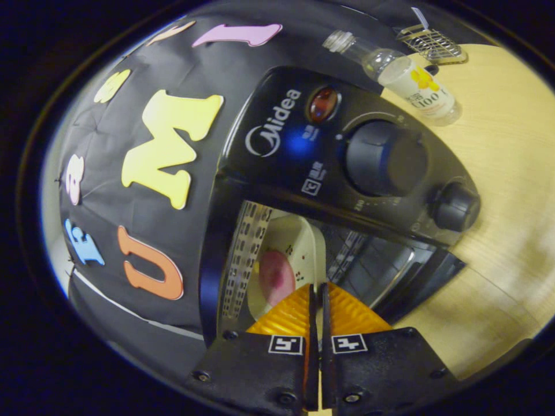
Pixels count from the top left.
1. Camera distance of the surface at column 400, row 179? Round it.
approximately 6 centimetres
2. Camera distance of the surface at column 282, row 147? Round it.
approximately 6 centimetres
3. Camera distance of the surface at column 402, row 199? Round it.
approximately 8 centimetres
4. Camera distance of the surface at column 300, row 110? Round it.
approximately 6 centimetres
